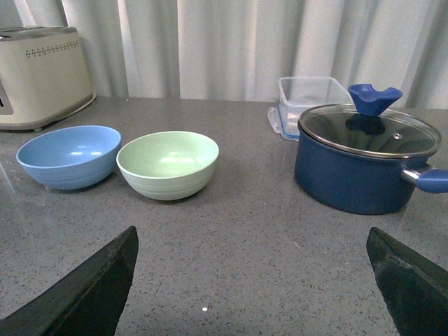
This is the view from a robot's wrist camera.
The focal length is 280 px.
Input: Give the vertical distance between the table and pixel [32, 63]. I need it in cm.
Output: 12.9
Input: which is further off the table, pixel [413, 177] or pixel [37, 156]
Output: pixel [413, 177]
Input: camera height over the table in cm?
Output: 22.6
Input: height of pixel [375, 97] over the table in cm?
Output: 13.3
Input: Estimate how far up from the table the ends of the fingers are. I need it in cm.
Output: 15.5
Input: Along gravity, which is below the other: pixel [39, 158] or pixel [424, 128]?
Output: pixel [39, 158]
